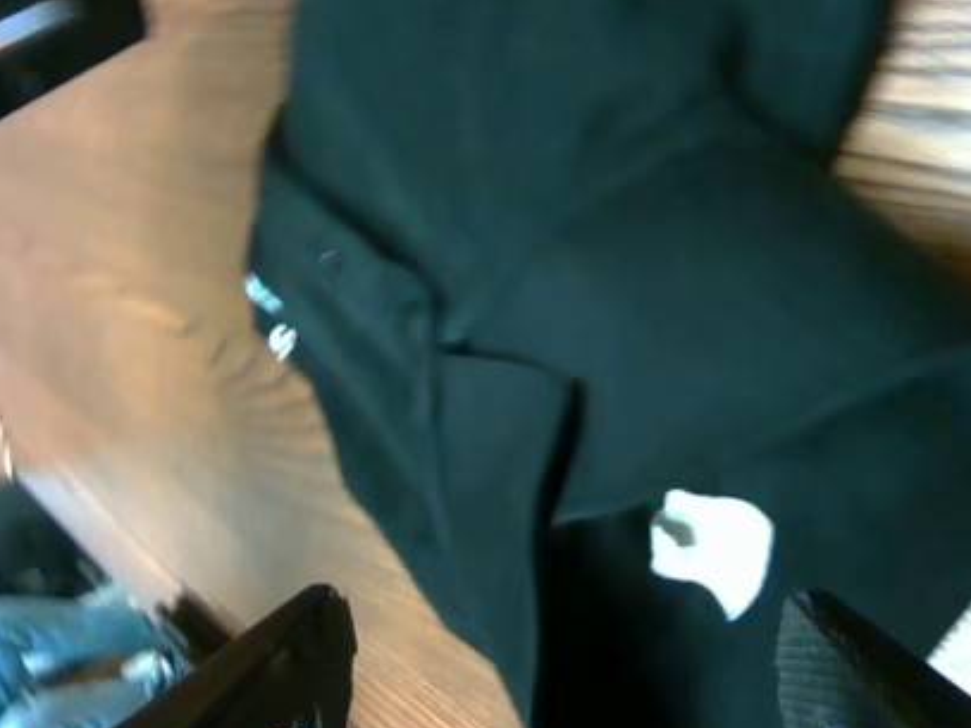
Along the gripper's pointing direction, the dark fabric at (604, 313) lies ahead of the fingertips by 8.4 cm.
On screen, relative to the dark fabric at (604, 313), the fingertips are lower.
